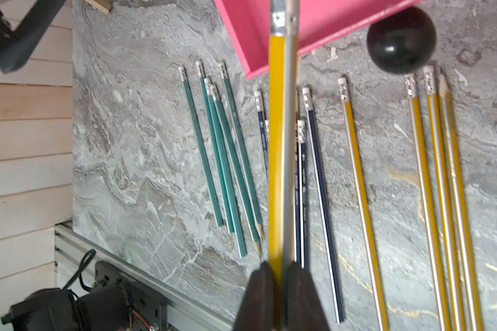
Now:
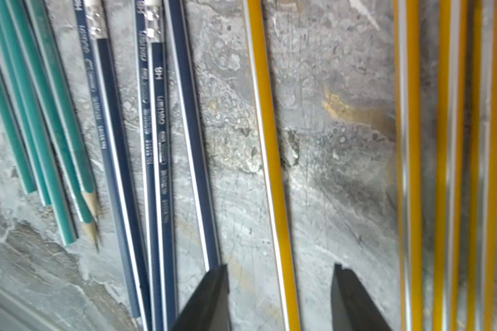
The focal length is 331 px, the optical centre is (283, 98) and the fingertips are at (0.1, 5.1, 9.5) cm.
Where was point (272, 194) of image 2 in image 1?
[364, 216]
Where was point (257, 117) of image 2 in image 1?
[354, 177]
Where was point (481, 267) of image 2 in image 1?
[463, 248]
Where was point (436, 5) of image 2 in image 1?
[429, 128]
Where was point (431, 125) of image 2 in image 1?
[434, 179]
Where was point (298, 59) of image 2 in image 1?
[372, 150]
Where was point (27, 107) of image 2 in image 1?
[225, 174]
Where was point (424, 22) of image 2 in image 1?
[425, 135]
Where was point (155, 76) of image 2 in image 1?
[301, 158]
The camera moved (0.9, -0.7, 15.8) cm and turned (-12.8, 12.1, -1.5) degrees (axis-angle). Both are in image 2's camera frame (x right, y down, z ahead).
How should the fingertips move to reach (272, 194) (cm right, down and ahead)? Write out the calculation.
Match in image 1: (364, 216)
Lens distortion: small, but non-square pixels can throw off triangulation
Depth ≈ 13.0 cm
Right of the camera ≈ -0.4 cm
Down from the camera ≈ 3.5 cm
From the fingertips = (right, down, depth) − fingertips = (-0.4, 3.5, 13.0) − (0.1, 5.1, 9.5) = (-0.5, -1.6, 3.5) cm
Would the fingertips close on that exact spot? no
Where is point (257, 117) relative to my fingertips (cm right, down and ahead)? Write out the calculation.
Match in image 1: (354, 177)
Lens distortion: small, but non-square pixels can throw off triangulation
Depth ≈ 12.7 cm
Right of the camera = (x − centre x) × depth ÷ focal length = (257 − 283) × 12.7 ÷ 331 = -1.0 cm
Down from the camera = (y − centre y) × depth ÷ focal length = (117 − 98) × 12.7 ÷ 331 = 0.7 cm
From the fingertips = (right, down, depth) − fingertips = (-1.0, 0.7, 12.7) − (0.1, 5.1, 9.5) = (-1.1, -4.4, 3.2) cm
Would the fingertips close on that exact spot? no
